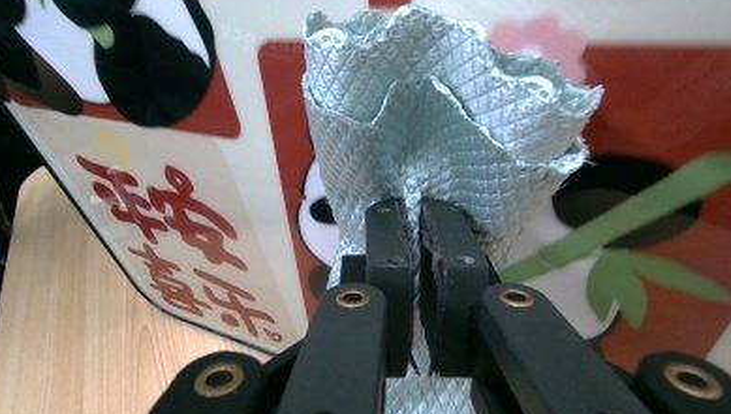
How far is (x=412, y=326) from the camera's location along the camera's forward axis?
0.078m

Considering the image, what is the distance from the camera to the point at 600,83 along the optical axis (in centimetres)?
7.0

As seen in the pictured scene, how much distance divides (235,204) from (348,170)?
0.080 metres

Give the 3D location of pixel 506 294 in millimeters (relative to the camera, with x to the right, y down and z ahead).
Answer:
(25, 15, 71)

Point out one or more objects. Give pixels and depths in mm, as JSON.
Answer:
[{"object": "printed board", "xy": [684, 108], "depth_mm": 76}, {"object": "cloth", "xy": [431, 117], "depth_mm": 86}]

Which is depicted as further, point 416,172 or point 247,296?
point 247,296

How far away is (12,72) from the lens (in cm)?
17.7

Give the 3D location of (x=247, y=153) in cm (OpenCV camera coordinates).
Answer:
(-4.0, -1.8, 13.8)

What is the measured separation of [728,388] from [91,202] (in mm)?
259

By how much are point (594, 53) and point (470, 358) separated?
63 millimetres

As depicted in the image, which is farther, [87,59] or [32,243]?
[32,243]

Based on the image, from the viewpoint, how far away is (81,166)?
7.90 inches

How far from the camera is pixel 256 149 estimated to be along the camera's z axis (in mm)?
135

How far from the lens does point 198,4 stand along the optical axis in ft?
0.361

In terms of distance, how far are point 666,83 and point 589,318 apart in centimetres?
7.0

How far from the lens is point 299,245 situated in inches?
6.21

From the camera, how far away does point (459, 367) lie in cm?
7.9

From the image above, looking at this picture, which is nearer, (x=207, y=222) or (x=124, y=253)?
(x=207, y=222)
